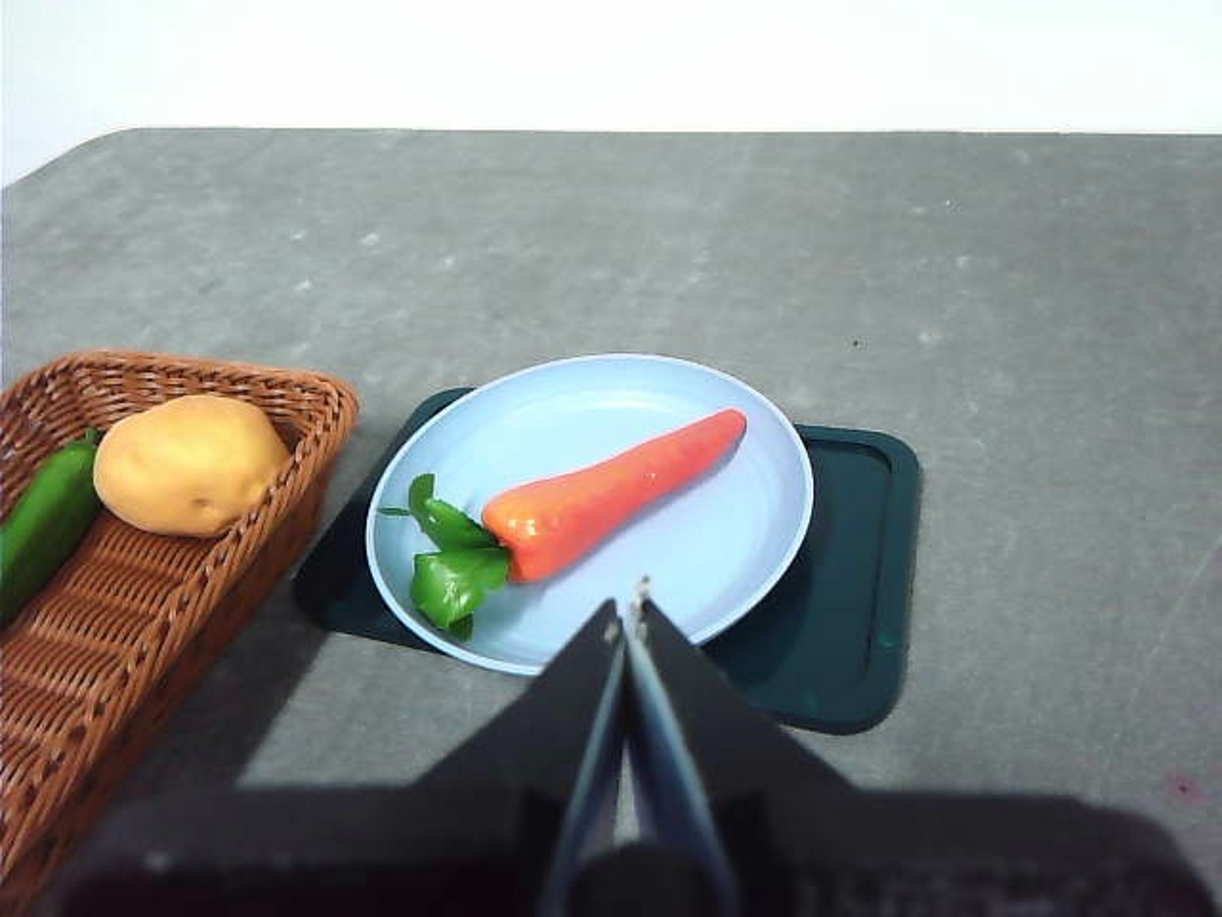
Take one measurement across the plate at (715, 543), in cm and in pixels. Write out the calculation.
Physical size ≈ 19.3 cm
Edges: (367, 549), (811, 468)
Apparent size = √((811 − 367)² + (549 − 468)²) = 451 px
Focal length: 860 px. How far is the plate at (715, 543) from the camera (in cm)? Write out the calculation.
Distance = focal length × physical size ÷ apparent size = 860 × 19.3 ÷ 451 = 36.8 cm
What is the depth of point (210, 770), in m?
0.336
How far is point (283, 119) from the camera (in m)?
0.837
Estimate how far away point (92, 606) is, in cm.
39.1
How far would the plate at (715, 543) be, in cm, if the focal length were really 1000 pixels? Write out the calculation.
Distance = focal length × physical size ÷ apparent size = 1000 × 19.3 ÷ 451 = 42.8 cm
